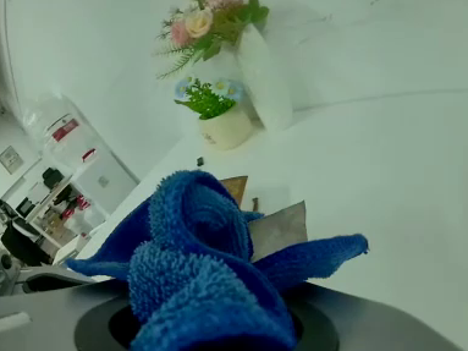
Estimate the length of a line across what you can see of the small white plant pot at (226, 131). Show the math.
Physical span ≈ 10.7 cm
Edge pixels: (204, 138), (250, 120)
Span in the image = √((250 − 204)² + (138 − 120)²) = 49 px
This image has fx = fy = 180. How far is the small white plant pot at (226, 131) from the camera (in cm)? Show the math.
Depth = focal length × physical span ÷ span in the image = 180 × 10.7 ÷ 49 = 39.3 cm
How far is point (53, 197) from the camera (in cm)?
226.1
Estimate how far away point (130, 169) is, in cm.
109.9
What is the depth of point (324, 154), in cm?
24.1
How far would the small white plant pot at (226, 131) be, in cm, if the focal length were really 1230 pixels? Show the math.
Depth = focal length × physical span ÷ span in the image = 1230 × 10.7 ÷ 49 = 268.6 cm
